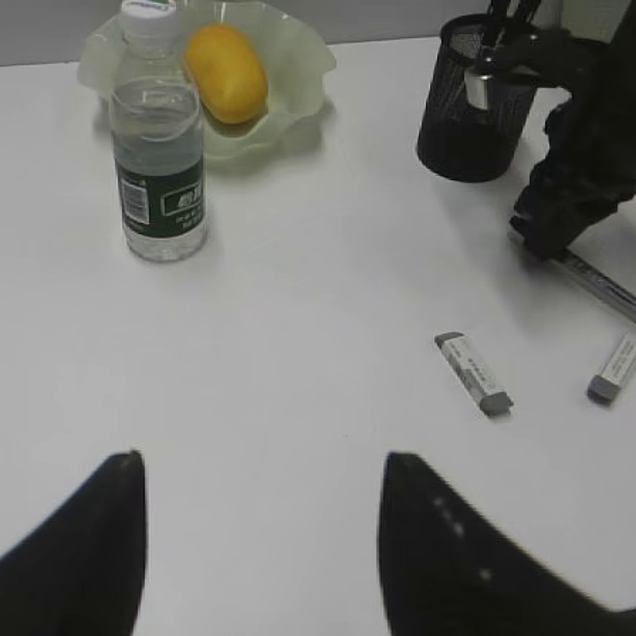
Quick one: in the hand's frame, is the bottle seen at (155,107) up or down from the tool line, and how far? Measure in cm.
up: 4.1 cm

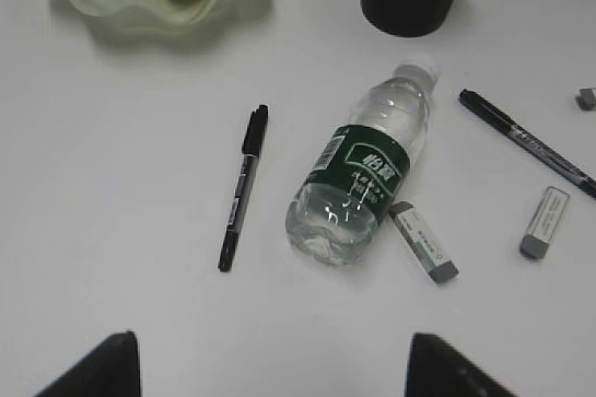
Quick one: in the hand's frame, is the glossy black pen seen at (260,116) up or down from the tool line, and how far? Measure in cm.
up: 0.5 cm

